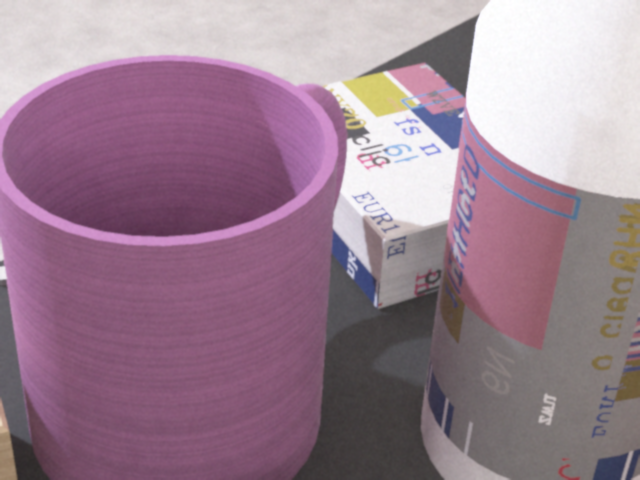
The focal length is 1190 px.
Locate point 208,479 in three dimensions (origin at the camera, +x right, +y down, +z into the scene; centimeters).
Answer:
(-2.8, 6.0, 29.5)

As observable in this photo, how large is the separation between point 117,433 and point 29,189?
0.07 meters

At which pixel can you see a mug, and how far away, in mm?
[174,310], 259 mm

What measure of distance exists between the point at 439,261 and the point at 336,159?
10.6cm

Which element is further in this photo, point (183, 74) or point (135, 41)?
point (135, 41)

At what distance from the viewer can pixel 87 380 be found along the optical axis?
10.87 inches

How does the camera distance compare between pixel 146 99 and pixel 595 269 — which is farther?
pixel 146 99

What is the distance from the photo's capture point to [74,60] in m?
1.74

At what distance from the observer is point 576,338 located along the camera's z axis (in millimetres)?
268

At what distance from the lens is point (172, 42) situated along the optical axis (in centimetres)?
180.0

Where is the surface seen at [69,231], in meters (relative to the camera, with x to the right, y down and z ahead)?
(-0.053, -0.002, 0.250)

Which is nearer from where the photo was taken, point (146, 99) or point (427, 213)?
point (146, 99)

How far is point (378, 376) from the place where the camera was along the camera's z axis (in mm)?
350

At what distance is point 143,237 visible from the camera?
0.819 ft

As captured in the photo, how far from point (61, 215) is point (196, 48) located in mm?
1502

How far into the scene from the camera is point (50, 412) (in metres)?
0.29

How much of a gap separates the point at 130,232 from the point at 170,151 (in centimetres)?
2.9

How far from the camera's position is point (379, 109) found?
415mm
